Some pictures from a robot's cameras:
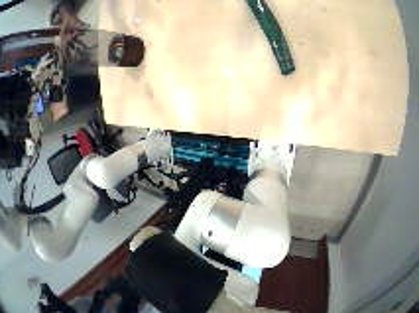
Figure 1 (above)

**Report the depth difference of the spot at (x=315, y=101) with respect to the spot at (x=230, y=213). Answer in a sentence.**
That's about 0.066 m.

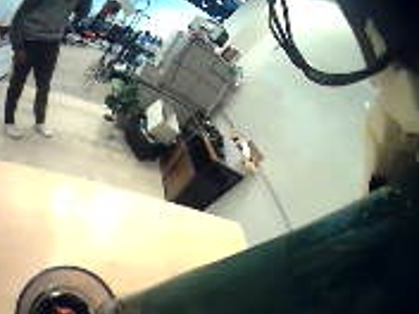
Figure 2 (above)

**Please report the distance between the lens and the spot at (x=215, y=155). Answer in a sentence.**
I'd estimate 1.580 m.

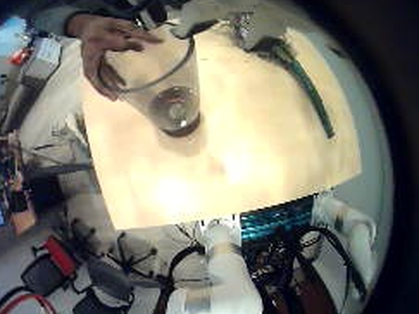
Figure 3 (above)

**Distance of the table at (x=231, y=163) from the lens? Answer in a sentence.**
That's 0.373 m.

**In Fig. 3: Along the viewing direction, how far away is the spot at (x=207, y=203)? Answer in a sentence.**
That's 0.363 m.

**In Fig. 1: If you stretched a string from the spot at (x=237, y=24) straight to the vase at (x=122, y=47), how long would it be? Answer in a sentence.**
I'd say 0.355 m.

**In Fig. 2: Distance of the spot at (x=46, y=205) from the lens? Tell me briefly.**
About 0.337 m.

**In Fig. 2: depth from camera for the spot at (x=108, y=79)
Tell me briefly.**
Roughly 3.073 m from the viewpoint.

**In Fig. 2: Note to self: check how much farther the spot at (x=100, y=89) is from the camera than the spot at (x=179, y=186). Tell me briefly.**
Looks like 1.051 m.

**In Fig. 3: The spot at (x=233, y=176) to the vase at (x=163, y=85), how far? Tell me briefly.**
Roughly 0.301 m.

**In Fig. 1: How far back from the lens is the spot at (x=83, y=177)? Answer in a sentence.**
The camera is 0.383 m from the spot at (x=83, y=177).

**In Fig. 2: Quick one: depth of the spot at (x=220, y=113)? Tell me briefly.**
Somewhere near 2.455 m.

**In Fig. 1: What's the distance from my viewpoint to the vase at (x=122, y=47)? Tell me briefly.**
Around 0.352 m.

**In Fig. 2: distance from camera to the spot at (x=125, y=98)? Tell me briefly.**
Looks like 1.640 m.

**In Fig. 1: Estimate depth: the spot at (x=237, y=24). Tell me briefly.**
0.285 m or so.

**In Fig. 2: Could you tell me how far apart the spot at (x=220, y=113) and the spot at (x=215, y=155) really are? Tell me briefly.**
Looks like 1.044 m.

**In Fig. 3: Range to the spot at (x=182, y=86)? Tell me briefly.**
Estimated at 0.143 m.

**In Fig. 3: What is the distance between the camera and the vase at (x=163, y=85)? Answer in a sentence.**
The vase at (x=163, y=85) sits about 0.123 m away.

